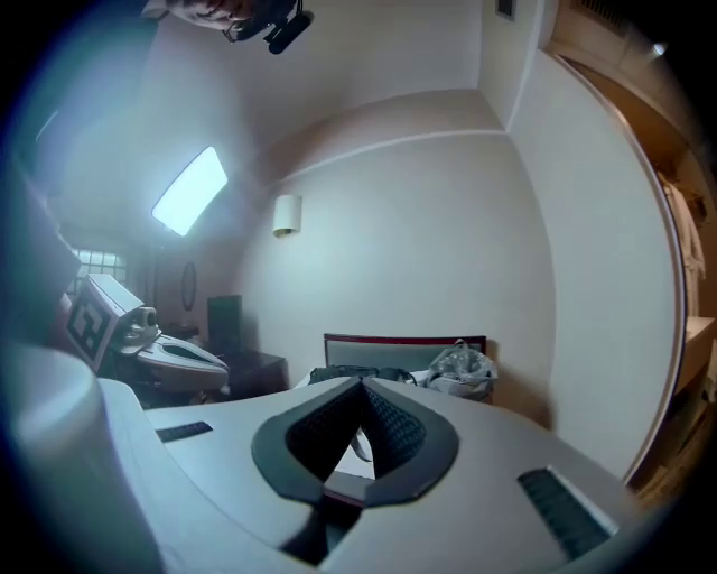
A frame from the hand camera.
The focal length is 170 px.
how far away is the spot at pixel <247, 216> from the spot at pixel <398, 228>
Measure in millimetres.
Approx. 1515 millimetres
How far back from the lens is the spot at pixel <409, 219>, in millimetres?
Approx. 887 millimetres
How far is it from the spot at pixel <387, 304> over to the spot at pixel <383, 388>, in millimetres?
Approx. 830 millimetres
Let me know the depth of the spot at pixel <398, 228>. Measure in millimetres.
Approx. 907 millimetres
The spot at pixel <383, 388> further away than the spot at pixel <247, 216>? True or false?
False
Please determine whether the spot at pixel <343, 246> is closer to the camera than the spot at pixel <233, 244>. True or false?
True
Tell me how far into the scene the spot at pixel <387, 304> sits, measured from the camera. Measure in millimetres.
Approx. 911 millimetres
